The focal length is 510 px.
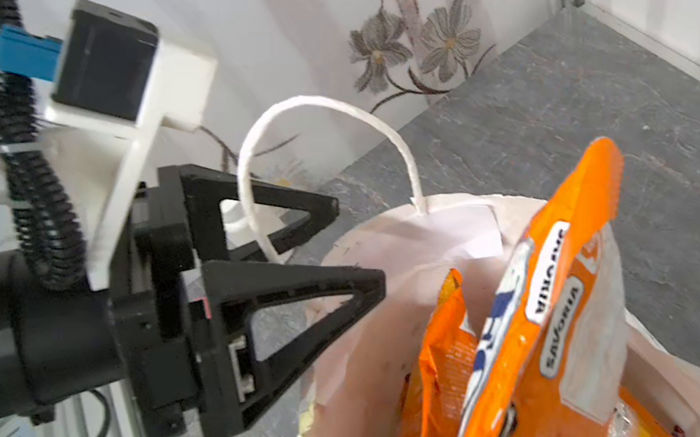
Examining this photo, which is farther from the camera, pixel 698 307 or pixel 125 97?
pixel 698 307

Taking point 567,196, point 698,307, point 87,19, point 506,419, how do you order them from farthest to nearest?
point 698,307, point 87,19, point 567,196, point 506,419

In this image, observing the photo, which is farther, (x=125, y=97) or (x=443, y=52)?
(x=443, y=52)

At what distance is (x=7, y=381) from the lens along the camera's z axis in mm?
228

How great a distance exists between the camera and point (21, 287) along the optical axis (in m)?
0.232

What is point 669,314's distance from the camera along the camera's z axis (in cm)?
42.6

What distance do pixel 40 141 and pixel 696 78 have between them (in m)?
0.623

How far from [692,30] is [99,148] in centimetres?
63.3

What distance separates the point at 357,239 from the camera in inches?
11.49

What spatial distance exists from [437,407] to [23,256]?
17.7 centimetres

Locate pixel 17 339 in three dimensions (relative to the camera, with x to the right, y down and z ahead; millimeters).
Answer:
(-113, 39, 227)

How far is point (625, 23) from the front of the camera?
2.076ft

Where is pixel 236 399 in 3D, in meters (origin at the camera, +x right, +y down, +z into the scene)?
(-0.039, 0.065, 0.223)

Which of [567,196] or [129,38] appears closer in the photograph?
[567,196]

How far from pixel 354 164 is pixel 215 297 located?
0.483m

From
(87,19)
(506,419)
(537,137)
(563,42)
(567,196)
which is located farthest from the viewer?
(563,42)

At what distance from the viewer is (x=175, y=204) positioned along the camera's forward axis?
0.261 metres

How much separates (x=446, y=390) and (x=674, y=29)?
0.563m

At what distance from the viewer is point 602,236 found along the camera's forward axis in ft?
0.366

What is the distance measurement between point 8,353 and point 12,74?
92 millimetres

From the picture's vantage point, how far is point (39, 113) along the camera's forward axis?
21.4 centimetres

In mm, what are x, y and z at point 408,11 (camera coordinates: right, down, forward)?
(77, -243, 633)

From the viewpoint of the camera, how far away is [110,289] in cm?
21.5
